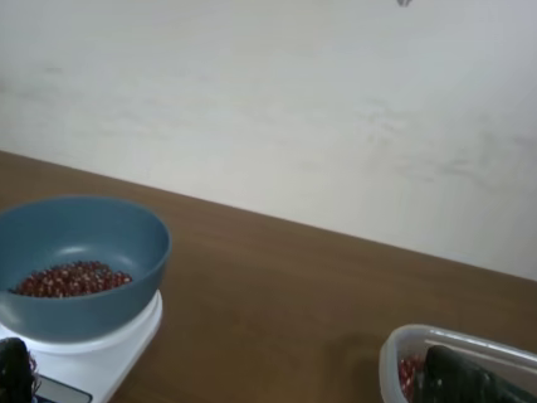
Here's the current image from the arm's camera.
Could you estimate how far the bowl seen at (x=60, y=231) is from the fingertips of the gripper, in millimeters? Approximately 368mm.
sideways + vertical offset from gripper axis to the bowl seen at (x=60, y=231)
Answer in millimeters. Go 175mm left and 120mm down.
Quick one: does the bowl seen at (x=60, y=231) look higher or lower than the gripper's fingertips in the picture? The bowl seen at (x=60, y=231) is higher in the picture.
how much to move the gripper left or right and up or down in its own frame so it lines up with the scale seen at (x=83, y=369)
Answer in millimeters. Move the gripper 118mm left and 180mm down.
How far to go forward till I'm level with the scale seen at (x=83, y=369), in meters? Still 0.173m.
